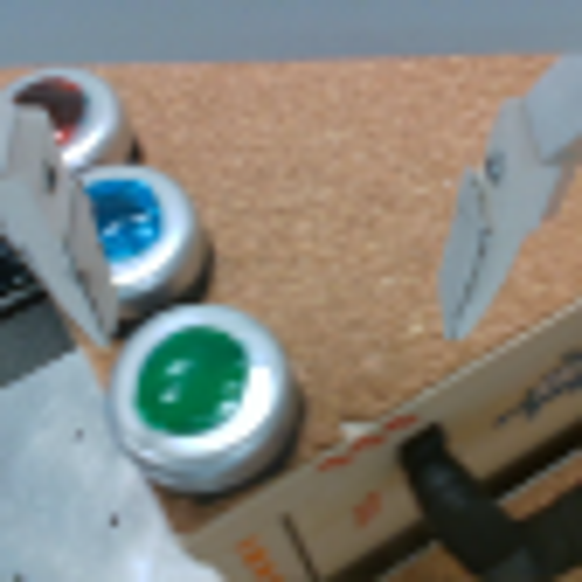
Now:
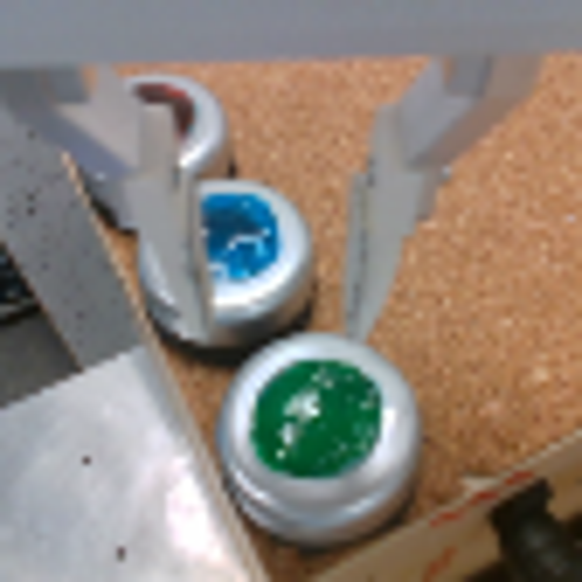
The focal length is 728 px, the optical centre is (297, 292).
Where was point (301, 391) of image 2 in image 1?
[178, 359]
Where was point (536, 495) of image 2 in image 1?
[432, 439]
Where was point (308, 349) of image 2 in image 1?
[186, 320]
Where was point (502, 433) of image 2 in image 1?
[379, 382]
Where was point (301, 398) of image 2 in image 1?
[178, 365]
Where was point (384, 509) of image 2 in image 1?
[261, 457]
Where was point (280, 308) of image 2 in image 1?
[169, 284]
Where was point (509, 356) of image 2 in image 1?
[389, 313]
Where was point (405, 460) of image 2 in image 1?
[275, 412]
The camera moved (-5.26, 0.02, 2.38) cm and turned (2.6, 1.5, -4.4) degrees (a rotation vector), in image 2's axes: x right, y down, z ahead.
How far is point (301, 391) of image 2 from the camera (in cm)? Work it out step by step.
In image 1: (178, 359)
Lens distortion: small
Without the rotation = (178, 359) rotated by (-2.6, -1.5, 4.4) degrees = (152, 383)
Disparity in x = 152 - 301 = -149 px
Pixels from centre = 152 - 297 = -145 px
Depth = (focal length * move right - pixels from centre * move ahead) / disparity = (728 * (-5.26) - (-145) * 2.38) / (-149) = (-3829.28 - (-345.1)) / (-149) = -3484.18 / (-149) = 23.4 cm
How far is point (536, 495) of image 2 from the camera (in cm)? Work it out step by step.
In image 1: (432, 439)
Lens distortion: small
Without the rotation = (432, 439) rotated by (-2.6, -1.5, 4.4) degrees = (401, 482)
Disparity in x = 401 - 536 = -135 px
Pixels from centre = 401 - 297 = 104 px
Depth = (focal length * move right - pixels from centre * move ahead) / disparity = (728 * (-5.26) - 104 * 2.38) / (-135) = (-3829.28 - 247.52) / (-135) = -4076.8 / (-135) = 30.2 cm
